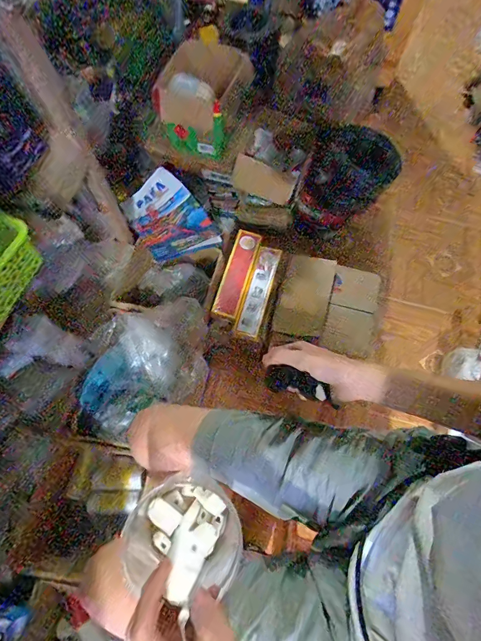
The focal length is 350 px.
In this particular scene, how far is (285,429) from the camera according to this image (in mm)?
477

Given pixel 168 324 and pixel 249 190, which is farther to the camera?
pixel 249 190

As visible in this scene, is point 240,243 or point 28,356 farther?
point 240,243

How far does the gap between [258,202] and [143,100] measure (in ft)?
1.45

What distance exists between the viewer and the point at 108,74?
3.038 ft

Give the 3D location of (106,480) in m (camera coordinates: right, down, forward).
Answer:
(-0.317, 0.379, 0.824)

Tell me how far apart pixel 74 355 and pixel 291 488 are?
0.61 meters

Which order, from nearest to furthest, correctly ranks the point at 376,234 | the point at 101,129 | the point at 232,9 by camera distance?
the point at 232,9, the point at 101,129, the point at 376,234

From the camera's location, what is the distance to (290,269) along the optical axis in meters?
1.03

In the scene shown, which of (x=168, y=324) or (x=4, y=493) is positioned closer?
(x=4, y=493)

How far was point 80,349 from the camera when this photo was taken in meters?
0.84

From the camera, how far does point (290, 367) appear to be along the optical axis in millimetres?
459

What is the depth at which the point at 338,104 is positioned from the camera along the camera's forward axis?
0.50 metres

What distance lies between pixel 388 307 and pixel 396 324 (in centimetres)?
6.4

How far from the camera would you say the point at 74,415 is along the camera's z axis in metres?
0.82

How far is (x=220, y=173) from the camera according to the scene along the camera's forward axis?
1.14 meters

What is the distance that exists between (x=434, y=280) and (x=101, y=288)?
105.4 centimetres

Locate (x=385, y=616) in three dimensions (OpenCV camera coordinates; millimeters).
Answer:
(163, 332, 390)

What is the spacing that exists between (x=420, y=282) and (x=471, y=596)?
42.01 inches

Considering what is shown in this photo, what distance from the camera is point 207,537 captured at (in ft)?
1.48

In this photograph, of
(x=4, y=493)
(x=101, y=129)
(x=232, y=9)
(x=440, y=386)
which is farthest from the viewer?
(x=101, y=129)

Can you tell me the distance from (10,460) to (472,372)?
47.14 inches

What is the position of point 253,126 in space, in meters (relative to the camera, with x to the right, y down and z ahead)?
(0.037, -0.552, 0.986)
